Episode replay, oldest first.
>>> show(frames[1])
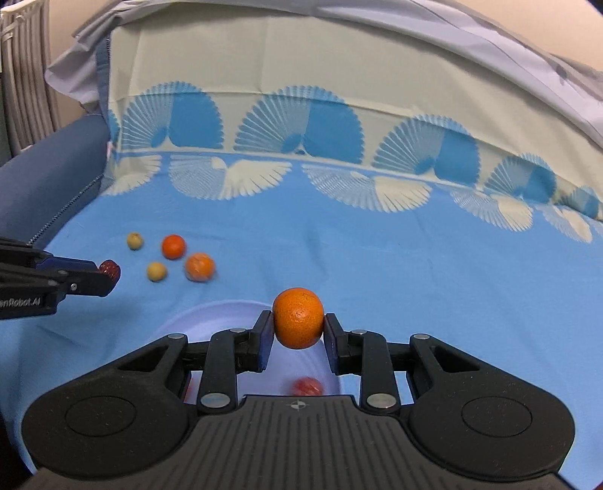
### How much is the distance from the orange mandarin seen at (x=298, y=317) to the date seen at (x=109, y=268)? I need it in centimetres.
16.1

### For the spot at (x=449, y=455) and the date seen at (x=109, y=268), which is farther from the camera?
date seen at (x=109, y=268)

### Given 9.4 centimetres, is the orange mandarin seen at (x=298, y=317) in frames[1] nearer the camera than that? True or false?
false

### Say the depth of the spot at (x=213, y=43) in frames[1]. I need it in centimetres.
45.5

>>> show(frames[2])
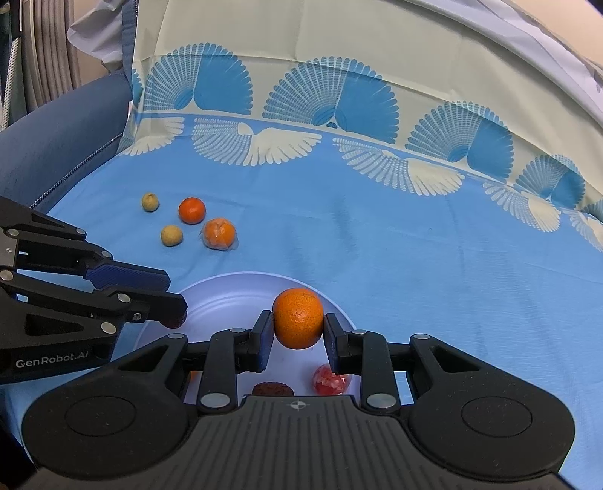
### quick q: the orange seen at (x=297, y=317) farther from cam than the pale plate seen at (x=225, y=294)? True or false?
false

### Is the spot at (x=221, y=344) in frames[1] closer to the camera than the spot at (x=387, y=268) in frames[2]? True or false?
true

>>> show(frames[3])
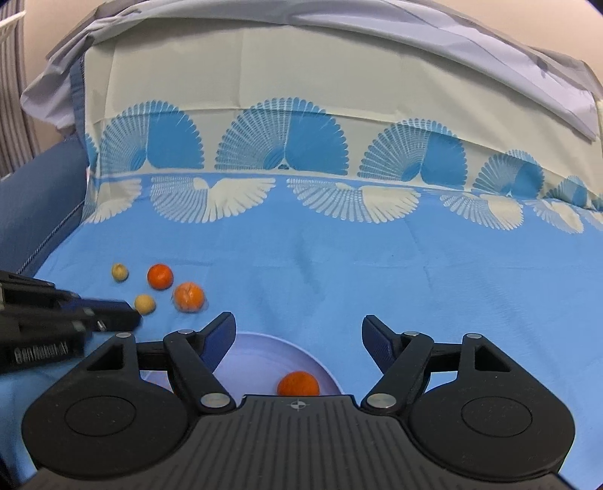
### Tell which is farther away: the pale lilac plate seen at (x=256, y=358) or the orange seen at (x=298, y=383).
pale lilac plate

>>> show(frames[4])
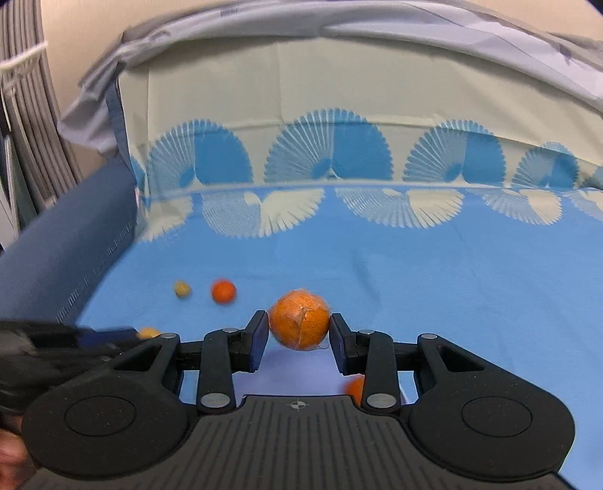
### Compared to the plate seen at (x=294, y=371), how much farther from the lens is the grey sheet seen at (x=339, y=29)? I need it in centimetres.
13.1

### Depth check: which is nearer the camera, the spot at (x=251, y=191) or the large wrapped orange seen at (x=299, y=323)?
large wrapped orange seen at (x=299, y=323)

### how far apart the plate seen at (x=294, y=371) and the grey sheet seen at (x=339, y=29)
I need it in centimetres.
59.8

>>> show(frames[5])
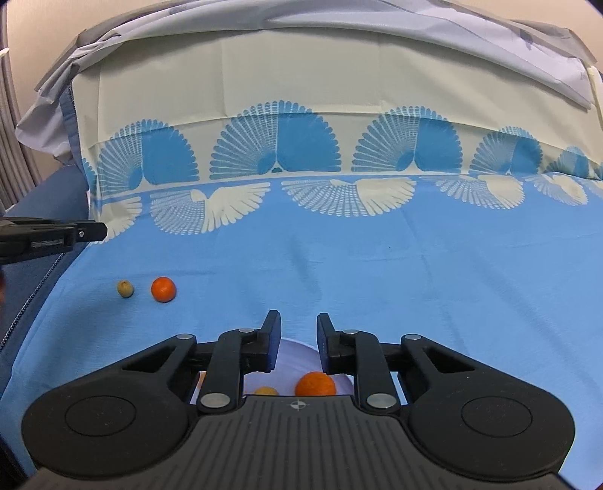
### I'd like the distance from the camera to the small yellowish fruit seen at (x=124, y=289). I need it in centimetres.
37.1

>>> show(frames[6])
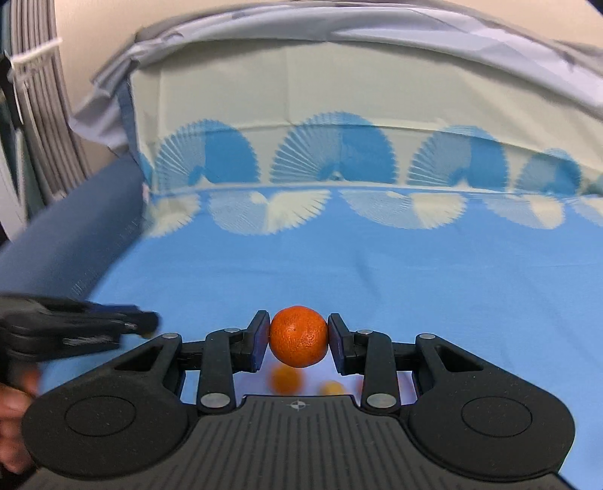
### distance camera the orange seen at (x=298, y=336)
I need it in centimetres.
12.4

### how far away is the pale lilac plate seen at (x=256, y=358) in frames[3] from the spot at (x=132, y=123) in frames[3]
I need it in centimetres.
54.9

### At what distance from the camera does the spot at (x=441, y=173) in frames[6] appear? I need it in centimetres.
56.6

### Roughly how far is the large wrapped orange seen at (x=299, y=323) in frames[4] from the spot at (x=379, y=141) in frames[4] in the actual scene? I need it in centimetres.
51.7

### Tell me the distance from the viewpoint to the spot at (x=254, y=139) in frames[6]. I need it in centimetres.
57.8

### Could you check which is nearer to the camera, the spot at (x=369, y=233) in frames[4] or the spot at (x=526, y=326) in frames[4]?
spot at (x=526, y=326) in frames[4]

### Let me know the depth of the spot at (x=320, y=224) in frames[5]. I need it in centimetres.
46.8

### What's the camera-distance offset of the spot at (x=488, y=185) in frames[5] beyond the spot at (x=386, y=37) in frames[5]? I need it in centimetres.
8.4

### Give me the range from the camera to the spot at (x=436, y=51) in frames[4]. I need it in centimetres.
42.9

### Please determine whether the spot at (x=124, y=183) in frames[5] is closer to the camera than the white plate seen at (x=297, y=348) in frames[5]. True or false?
false

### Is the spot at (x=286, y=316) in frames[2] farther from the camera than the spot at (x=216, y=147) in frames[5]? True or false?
false

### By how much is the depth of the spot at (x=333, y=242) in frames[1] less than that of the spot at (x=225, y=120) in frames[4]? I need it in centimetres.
12.8

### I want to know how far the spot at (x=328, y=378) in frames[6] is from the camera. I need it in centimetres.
28.5

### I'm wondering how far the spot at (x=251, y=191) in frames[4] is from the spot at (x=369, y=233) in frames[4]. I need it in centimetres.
28.7

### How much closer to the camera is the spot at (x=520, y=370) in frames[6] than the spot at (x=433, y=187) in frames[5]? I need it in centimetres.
29.5

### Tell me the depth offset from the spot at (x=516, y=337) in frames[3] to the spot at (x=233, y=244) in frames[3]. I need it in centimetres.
15.1

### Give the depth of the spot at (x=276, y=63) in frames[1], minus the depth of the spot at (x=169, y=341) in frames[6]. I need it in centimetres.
39.6

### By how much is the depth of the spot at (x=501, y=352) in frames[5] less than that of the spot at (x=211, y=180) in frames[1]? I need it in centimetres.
29.9

